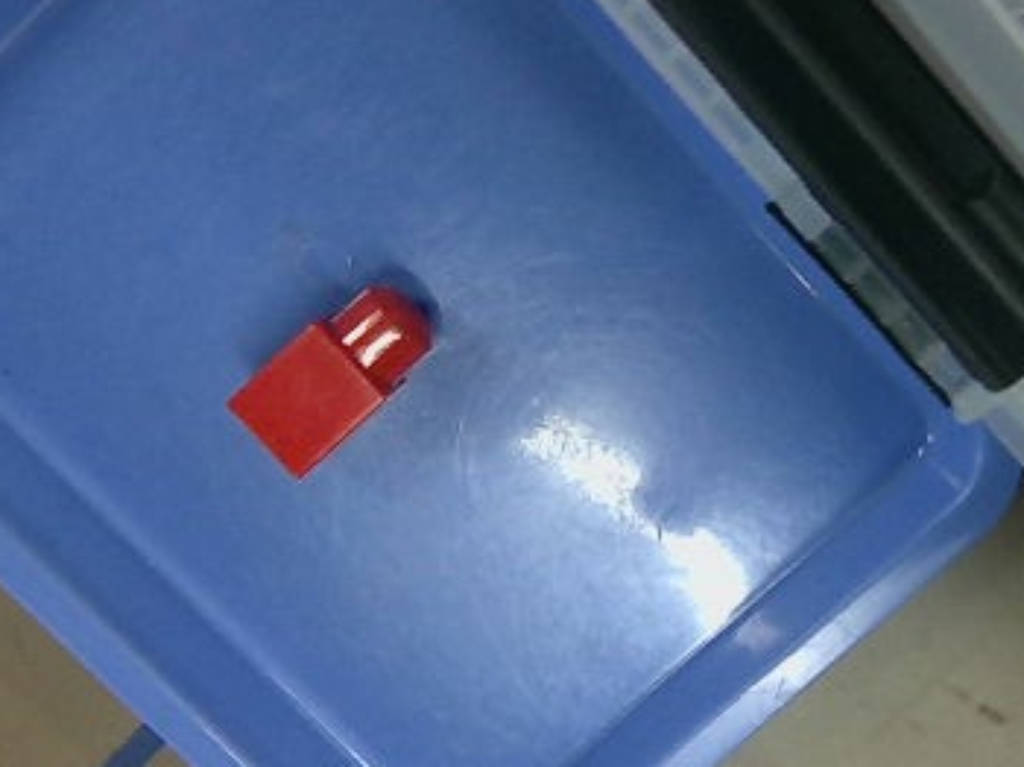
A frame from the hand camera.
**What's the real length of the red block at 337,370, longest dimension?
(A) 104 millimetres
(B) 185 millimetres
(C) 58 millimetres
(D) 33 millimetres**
C

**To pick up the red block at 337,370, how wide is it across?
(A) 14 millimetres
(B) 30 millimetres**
B

